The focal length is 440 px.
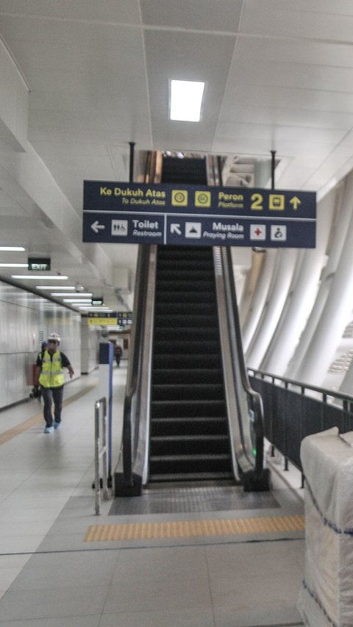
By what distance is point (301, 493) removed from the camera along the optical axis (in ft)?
15.8

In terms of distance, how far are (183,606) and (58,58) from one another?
14.0 feet

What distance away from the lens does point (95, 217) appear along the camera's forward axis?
5.26 metres

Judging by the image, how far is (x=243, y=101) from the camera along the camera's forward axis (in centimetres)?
436

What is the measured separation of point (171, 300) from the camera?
814cm

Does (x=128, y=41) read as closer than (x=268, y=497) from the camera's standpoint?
Yes

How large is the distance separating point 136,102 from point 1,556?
430cm

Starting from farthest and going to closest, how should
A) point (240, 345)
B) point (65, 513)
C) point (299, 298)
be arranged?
point (299, 298) → point (240, 345) → point (65, 513)

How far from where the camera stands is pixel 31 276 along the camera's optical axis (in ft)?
34.5

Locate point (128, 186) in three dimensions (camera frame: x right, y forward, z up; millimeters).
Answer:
(-591, 5340, 1561)

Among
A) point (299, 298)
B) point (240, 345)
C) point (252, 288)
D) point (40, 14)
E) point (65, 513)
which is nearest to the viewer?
point (40, 14)

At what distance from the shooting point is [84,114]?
4.62 metres

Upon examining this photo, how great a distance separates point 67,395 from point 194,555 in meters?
11.7

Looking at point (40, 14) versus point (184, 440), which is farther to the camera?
point (184, 440)

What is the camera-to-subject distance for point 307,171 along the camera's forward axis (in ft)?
20.7

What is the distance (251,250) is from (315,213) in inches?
486

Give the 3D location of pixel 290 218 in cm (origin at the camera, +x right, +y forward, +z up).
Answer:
(145, 551, 120)

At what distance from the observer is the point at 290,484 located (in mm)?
5156

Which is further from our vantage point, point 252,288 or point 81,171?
point 252,288

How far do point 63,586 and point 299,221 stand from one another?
4.58 metres

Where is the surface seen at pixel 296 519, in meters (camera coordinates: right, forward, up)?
(1.13, 4.12, -1.95)

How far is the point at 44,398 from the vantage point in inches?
331

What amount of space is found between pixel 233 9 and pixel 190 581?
13.4 feet
